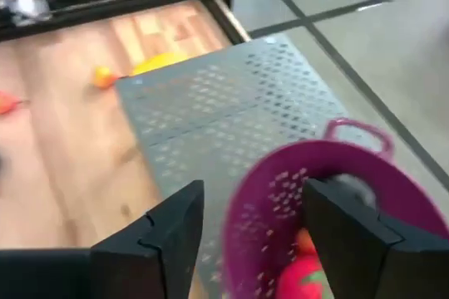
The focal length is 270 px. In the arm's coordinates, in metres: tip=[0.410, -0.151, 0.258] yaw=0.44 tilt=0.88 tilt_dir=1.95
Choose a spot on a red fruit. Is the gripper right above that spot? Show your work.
Red fruit: at (303, 283)
Spot straight below the gripper: (241, 236)
Offset right in the image ≈ 0.037 m
Offset up in the image ≈ -0.027 m
Image right, in the arm's axes = (cos(yaw), sin(yaw)) = (cos(0.44), sin(0.44)) = (0.905, 0.426)
Image up, in the arm's axes = (-sin(yaw), cos(yaw)) = (-0.426, 0.905)
Move = offset right × image right + offset up × image up = 0.037 × (0.905, 0.426) + (-0.027) × (-0.426, 0.905) = (0.045, -0.009) m
New position = tip + move = (0.410, -0.151) + (0.045, -0.009) = (0.455, -0.160) m
Length of the move = √(0.045² + (-0.009)²) = 0.046 m
Lined up (within 0.02 m)? 0.046 ≥ 0.02, so no
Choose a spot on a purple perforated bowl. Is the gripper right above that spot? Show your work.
Purple perforated bowl: at (262, 225)
Spot straight below the gripper: (241, 236)
Offset right in the image ≈ 0.019 m
Offset up in the image ≈ 0.014 m
Image right, in the arm's axes = (cos(yaw), sin(yaw)) = (cos(0.44), sin(0.44)) = (0.905, 0.426)
Image up, in the arm's axes = (-sin(yaw), cos(yaw)) = (-0.426, 0.905)
Move = offset right × image right + offset up × image up = 0.019 × (0.905, 0.426) + 0.014 × (-0.426, 0.905) = (0.011, 0.021) m
New position = tip + move = (0.410, -0.151) + (0.011, 0.021) = (0.421, -0.130) m
Length of the move = √(0.011² + 0.021²) = 0.024 m
Lined up (within 0.02 m)? 0.024 ≥ 0.02, so no
